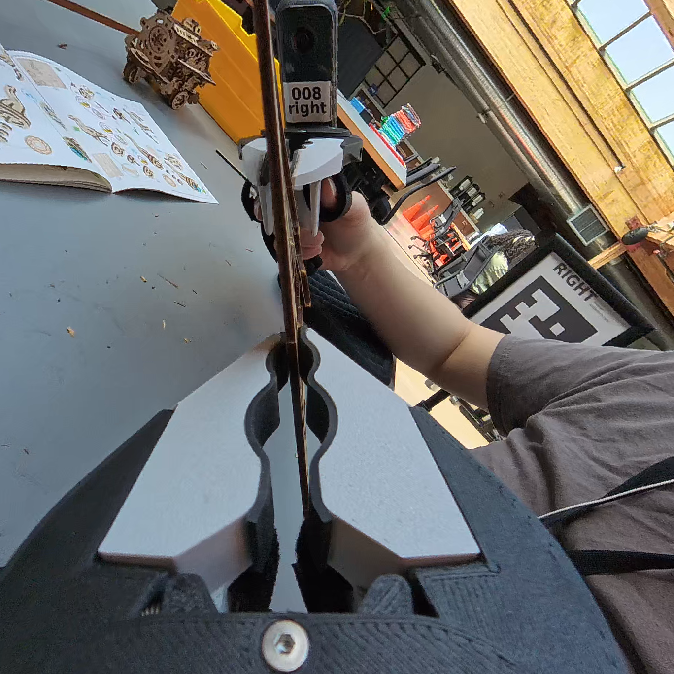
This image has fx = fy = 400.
> how far away is the spot at (373, 575) from the camera in this shot
Answer in m. Round it.
0.06 m
> Which lies at the greater depth: the spot at (207, 248) or the spot at (624, 616)?
the spot at (207, 248)
> How far off is the spot at (358, 617) from whoever took this picture in m? Round it.
0.05 m
> Identify whichever of the spot at (219, 263) and the spot at (55, 219) lies farther from the camera.
the spot at (219, 263)
> How far is it from the spot at (55, 219) over to the spot at (358, 617) in m? Round it.
0.29 m
> Check whether the distance from the camera to the spot at (273, 104) is below 0.05 m.
no
